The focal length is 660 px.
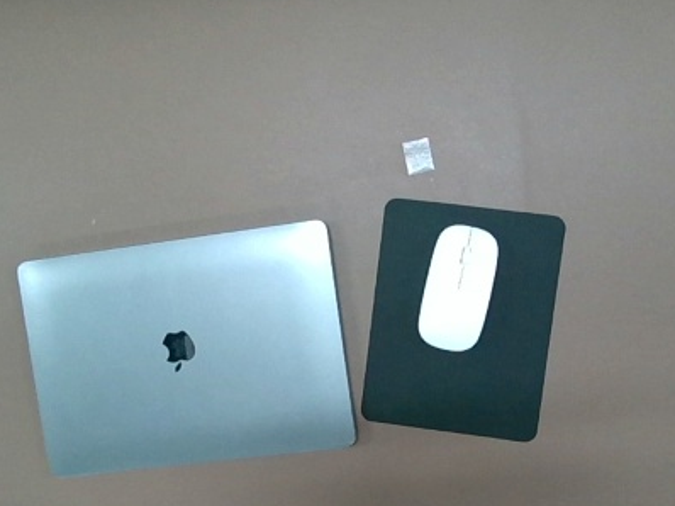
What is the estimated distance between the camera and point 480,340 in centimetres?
58.5

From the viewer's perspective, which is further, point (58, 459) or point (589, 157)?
point (58, 459)

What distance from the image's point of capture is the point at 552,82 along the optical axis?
57.3cm

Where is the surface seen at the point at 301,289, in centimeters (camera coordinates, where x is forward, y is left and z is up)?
(59.3, 3.2, -3.3)

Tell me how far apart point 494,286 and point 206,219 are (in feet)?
0.890

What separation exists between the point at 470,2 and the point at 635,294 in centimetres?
29.4

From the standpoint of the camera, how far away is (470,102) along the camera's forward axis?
58.4 centimetres

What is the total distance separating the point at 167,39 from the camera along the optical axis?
62.2cm

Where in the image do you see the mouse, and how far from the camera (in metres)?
(458, 287), 0.587 metres

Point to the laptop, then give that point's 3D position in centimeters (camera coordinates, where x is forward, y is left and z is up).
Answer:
(187, 345), at (60.9, 13.7, -8.6)

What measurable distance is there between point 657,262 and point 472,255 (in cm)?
16.2

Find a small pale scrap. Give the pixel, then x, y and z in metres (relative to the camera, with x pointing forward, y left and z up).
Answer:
[419,151], at (0.592, -0.074, 0.089)

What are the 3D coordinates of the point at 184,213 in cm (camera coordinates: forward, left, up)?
(62.4, 14.2, 3.6)

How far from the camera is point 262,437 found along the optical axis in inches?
23.71

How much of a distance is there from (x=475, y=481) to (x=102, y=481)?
36.1cm

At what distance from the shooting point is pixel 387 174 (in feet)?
1.956

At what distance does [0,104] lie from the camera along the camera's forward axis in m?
0.648

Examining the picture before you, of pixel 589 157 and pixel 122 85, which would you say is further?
pixel 122 85

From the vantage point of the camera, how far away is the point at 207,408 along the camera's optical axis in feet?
1.995
